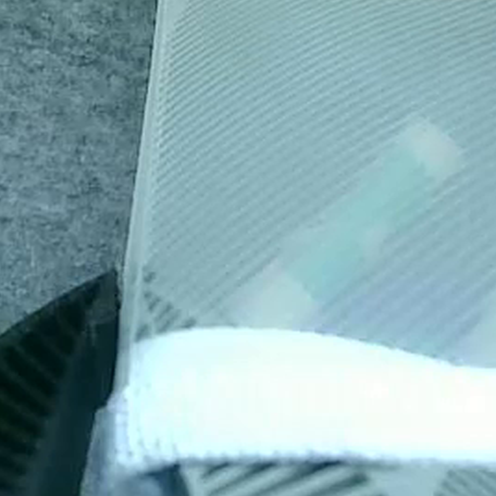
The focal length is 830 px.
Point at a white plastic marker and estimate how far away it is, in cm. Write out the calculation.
Pixel: (326, 250)
Edges: (322, 211), (372, 259)
Span in pixels = √((372 − 322)² + (259 − 211)²) = 69 px
True span ≈ 1.9 cm
Distance = focal length × true span ÷ span in pixels = 830 × 1.9 ÷ 69 = 22.9 cm
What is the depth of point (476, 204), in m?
0.242
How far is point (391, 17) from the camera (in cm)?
25.3
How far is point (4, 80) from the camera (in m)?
0.252
